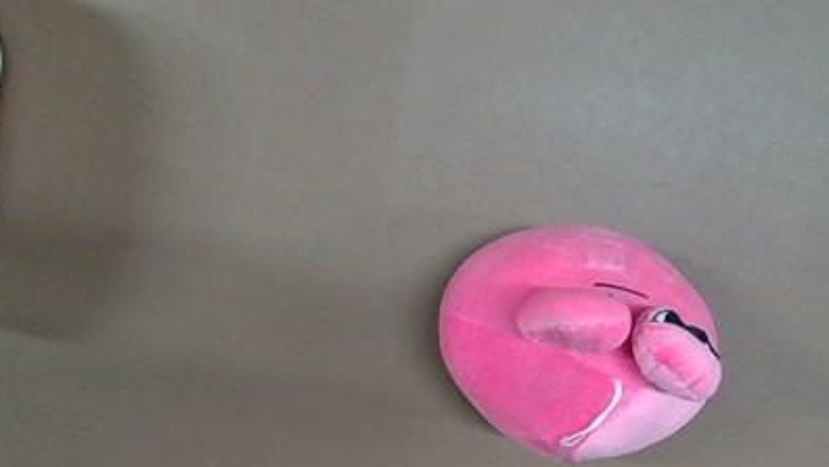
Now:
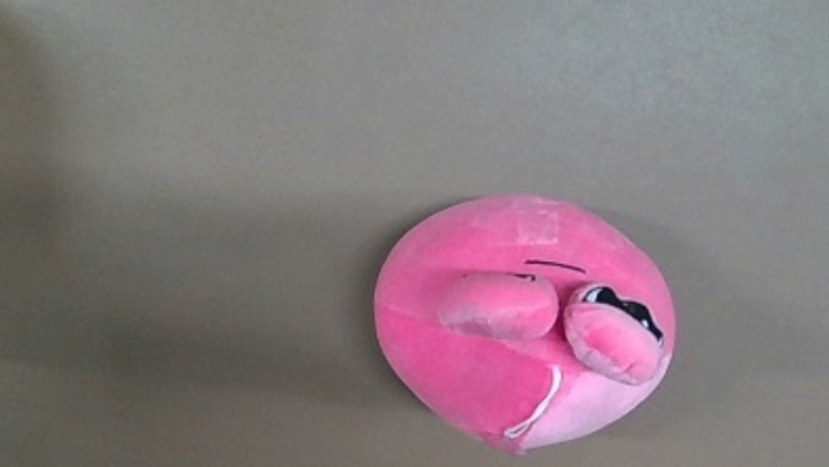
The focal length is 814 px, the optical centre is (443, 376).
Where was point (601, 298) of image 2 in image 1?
[669, 319]
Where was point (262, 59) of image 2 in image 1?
[352, 82]
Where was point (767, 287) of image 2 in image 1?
[798, 333]
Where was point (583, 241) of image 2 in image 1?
[645, 271]
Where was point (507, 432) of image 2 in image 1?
[563, 441]
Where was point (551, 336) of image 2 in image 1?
[619, 351]
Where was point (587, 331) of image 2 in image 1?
[656, 348]
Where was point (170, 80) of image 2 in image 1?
[263, 93]
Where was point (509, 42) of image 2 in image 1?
[582, 88]
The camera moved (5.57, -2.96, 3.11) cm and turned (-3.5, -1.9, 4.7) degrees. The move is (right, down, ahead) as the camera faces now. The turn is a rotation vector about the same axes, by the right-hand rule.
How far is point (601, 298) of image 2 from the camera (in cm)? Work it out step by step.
Match in image 1: (669, 319)
Lens distortion: small
With the camera's turn undone = (669, 319) rotated by (3.5, 1.9, -4.7) degrees = (692, 248)
Parallax in x = 692 − 601 = 91 px
Pixels from centre = 692 − 443 = 249 px
Depth = (focal length × move right − pixels from centre × move ahead) ÷ parallax = (814 × 5.57 − 249 × 3.11) ÷ 91 = (4533.98 − 774.39) ÷ 91 = 3759.59 ÷ 91 = 41.3 cm
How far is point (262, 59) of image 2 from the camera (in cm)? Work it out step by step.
Match in image 1: (352, 82)
Lens distortion: small
With the camera's turn undone = (352, 82) rotated by (3.5, 1.9, -4.7) degrees = (351, 33)
Parallax in x = 351 − 262 = 89 px
Pixels from centre = 351 − 443 = -92 px
Depth = (focal length × move right − pixels from centre × move ahead) ÷ parallax = (814 × 5.57 − (-92) × 3.11) ÷ 89 = (4533.98 − (-286.12)) ÷ 89 = 4820.1 ÷ 89 = 54.2 cm
